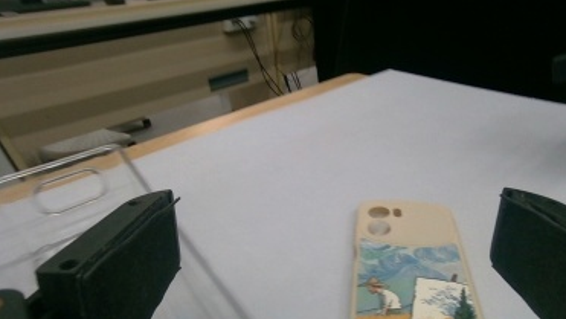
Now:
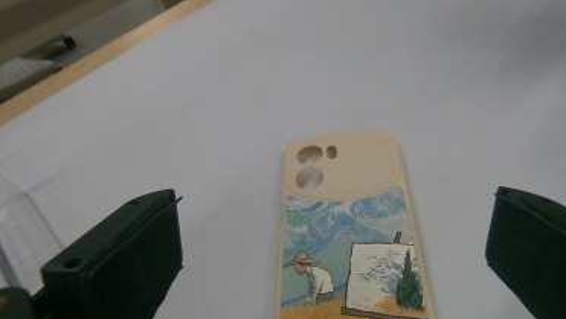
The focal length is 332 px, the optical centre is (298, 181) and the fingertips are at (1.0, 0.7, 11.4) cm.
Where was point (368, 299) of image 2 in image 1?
[430, 318]
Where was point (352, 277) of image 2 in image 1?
[416, 300]
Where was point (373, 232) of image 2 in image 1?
[433, 271]
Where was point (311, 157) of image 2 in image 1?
[380, 215]
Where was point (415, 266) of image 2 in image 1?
[470, 300]
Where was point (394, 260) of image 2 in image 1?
[452, 293]
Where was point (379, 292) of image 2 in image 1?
[439, 314]
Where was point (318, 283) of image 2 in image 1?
[387, 300]
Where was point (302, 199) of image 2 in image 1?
[373, 241]
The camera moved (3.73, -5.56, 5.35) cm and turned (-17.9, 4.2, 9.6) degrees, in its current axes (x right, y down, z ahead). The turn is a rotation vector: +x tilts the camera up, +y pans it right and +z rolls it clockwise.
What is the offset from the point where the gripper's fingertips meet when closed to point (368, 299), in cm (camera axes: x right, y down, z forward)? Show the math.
Match in image 1: (430, 318)
Lens distortion: small
Corrected for the turn = (430, 318) rotated by (17.9, -4.2, -9.6) degrees = (406, 186)
Disparity in y = 186 - 299 = -113 px
Pixels from centre = 186 - 181 = 5 px
Depth = (focal length * move down - pixels from centre * move ahead) / disparity = (332 * (-5.56) - 5 * 5.35) / (-113) = (-1845.92 - 26.75) / (-113) = -1872.67 / (-113) = 16.6 cm
Right of the camera = (x - centre x) * depth / focal length = (368 - 298) * 16.6 / 332 = 3.5 cm
Down from the camera = (y - centre y) * depth / focal length = (299 - 181) * 16.6 / 332 = 5.9 cm
From the fingertips = (right, down, depth) - fingertips = (3.5, 5.9, 16.6) - (1.0, 0.7, 11.4) = (2.5, 5.2, 5.2) cm
If I closed now, would that point be between the fingertips? no
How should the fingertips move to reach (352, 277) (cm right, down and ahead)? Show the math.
Match in image 1: (416, 300)
Lens distortion: small
Corrected for the turn = (416, 300) rotated by (17.9, -4.2, -9.6) degrees = (393, 173)
Disparity in y = 173 - 277 = -104 px
Pixels from centre = 173 - 181 = -8 px
Depth = (focal length * move down - pixels from centre * move ahead) / disparity = (332 * (-5.56) - (-8) * 5.35) / (-104) = (-1845.92 - (-42.8)) / (-104) = -1803.12 / (-104) = 17.3 cm
Right of the camera = (x - centre x) * depth / focal length = (352 - 298) * 17.3 / 332 = 2.8 cm
Down from the camera = (y - centre y) * depth / focal length = (277 - 181) * 17.3 / 332 = 5.0 cm
From the fingertips = (right, down, depth) - fingertips = (2.8, 5.0, 17.3) - (1.0, 0.7, 11.4) = (1.8, 4.3, 5.9) cm
If I closed now, would that point be between the fingertips? no
